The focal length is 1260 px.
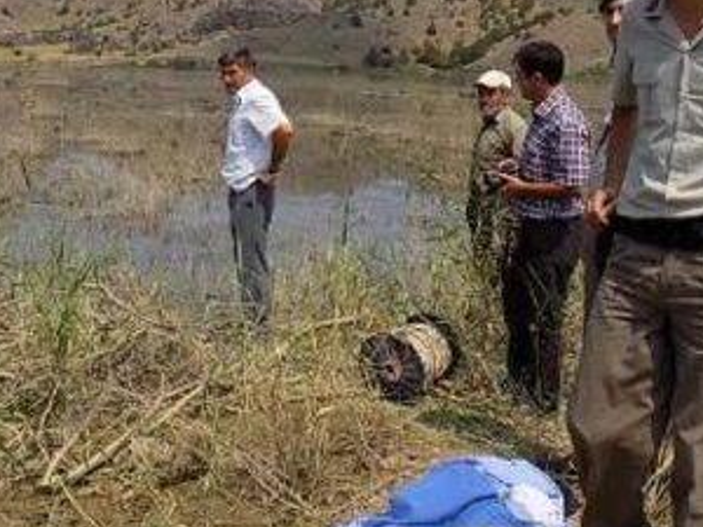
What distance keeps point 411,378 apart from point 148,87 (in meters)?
35.3

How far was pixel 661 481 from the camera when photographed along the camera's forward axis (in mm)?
4153

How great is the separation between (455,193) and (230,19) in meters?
62.2

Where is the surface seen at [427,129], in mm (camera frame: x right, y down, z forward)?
(1482, -2633, 24894)

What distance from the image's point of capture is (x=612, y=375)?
3335 millimetres

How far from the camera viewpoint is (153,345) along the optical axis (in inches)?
201

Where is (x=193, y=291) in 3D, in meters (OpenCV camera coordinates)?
(-0.79, 0.14, 6.24)

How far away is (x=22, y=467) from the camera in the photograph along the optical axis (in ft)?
14.2

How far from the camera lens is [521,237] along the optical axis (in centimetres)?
534

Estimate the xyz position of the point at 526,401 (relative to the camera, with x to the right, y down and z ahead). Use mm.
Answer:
(723, 575, 5444)

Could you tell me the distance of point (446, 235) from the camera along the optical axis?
6.42 meters

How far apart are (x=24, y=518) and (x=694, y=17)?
252 centimetres

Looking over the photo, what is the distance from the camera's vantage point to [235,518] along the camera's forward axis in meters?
4.14

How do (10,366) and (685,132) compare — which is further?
(10,366)

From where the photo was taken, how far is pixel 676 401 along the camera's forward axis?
10.7 feet

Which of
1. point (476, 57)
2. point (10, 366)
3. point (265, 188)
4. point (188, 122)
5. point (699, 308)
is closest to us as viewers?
point (699, 308)

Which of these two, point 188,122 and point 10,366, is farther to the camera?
point 188,122

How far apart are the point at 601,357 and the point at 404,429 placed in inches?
64.6

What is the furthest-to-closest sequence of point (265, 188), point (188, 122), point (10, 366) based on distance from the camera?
point (188, 122) > point (265, 188) > point (10, 366)

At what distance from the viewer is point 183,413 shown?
4.71 m

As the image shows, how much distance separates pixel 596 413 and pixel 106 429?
6.34 feet

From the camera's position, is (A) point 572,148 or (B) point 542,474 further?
(A) point 572,148

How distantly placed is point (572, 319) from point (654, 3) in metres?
3.35
